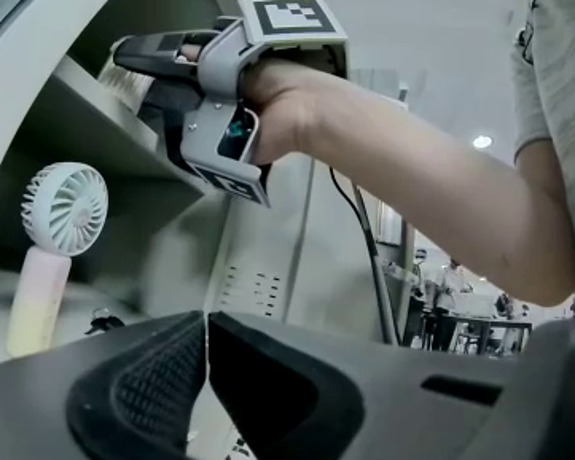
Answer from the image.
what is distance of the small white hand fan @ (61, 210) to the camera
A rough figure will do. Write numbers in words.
ten centimetres
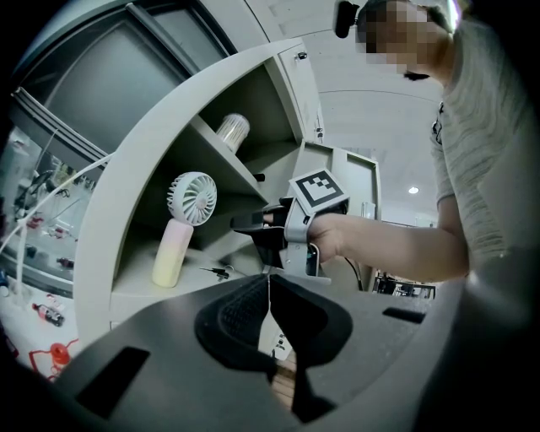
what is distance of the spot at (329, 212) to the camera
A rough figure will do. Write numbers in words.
seventeen centimetres
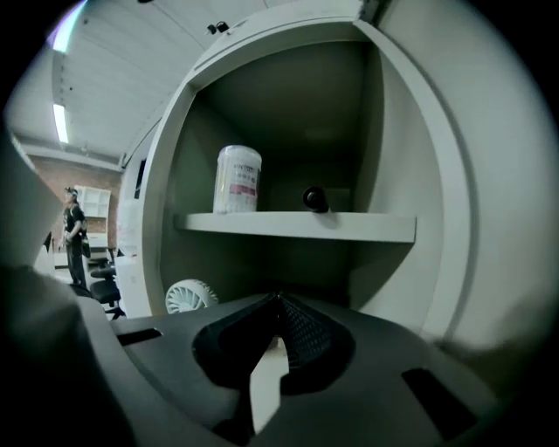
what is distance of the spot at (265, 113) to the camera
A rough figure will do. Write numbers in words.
twenty-four centimetres
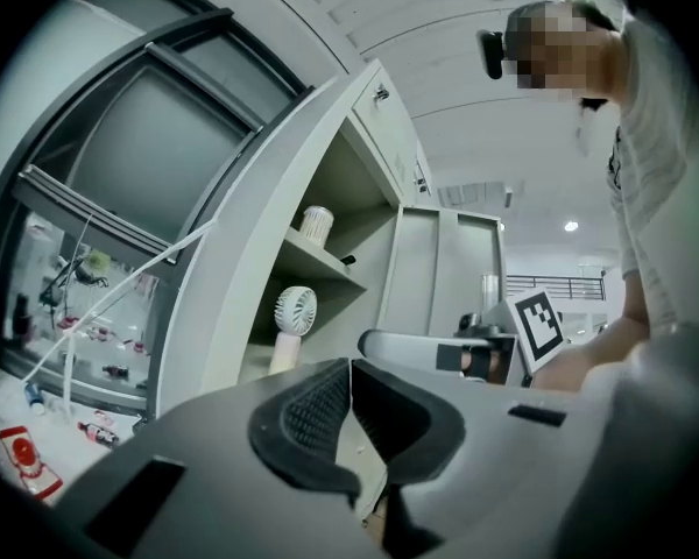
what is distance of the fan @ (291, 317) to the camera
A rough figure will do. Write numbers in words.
nineteen centimetres
